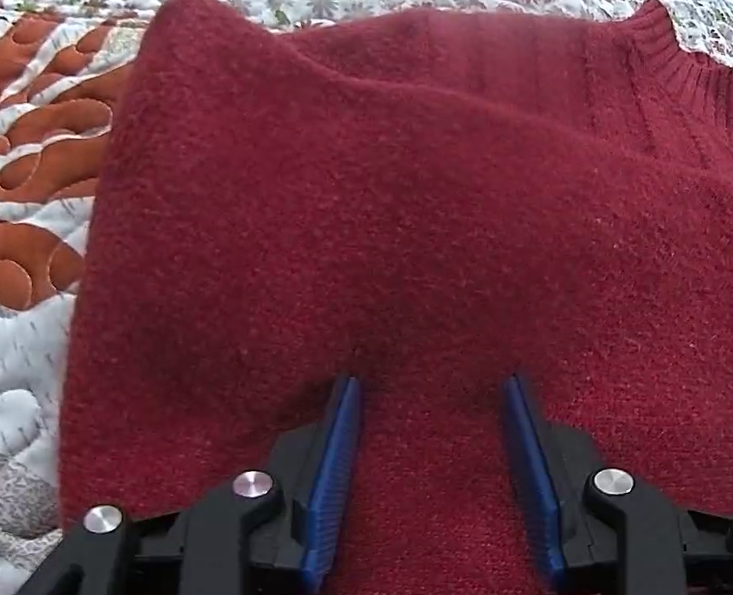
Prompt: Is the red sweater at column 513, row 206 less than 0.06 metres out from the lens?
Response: Nope.

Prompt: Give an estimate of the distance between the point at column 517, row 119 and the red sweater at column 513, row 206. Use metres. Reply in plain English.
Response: Straight-line distance, the point at column 517, row 119 to the red sweater at column 513, row 206: 0.035 metres.

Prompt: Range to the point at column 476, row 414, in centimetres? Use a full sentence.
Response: In camera coordinates, the point at column 476, row 414 has a depth of 11.3 centimetres.

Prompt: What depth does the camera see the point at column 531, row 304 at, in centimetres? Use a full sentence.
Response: Seen from the camera, the point at column 531, row 304 lies at a depth of 12.2 centimetres.

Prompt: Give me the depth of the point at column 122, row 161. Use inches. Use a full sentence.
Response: The camera sees the point at column 122, row 161 at a depth of 4.5 inches.

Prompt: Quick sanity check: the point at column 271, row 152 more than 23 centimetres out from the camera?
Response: Nope.

